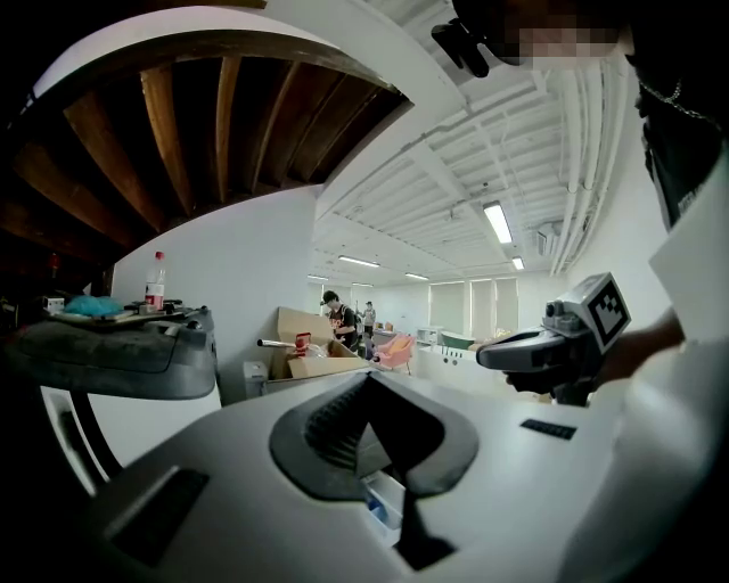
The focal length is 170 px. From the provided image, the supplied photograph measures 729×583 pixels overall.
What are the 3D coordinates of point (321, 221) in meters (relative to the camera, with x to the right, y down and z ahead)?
(-0.679, -1.074, 2.516)

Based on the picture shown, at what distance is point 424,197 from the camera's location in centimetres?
205.2

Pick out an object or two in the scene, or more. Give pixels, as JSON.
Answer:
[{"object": "bottle", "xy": [156, 279]}, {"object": "drawer", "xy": [382, 507]}]

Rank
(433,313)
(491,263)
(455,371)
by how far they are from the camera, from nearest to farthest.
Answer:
(455,371), (491,263), (433,313)

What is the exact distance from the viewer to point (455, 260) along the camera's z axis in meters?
4.55

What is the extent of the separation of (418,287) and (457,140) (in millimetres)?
5878

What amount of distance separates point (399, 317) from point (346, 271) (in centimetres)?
285.4

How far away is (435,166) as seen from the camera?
1324 millimetres

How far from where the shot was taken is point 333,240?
147.50 inches

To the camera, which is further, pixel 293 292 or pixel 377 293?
pixel 377 293

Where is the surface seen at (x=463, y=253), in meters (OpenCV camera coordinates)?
(2.465, -0.937, 3.946)

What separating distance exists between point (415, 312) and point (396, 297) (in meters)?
0.97

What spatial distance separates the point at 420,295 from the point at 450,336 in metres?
1.94

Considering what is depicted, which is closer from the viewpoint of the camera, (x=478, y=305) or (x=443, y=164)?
(x=443, y=164)

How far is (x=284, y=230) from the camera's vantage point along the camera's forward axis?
1535mm

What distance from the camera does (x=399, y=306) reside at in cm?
694.4

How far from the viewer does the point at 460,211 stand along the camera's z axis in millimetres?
1964

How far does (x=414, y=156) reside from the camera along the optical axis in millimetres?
1170
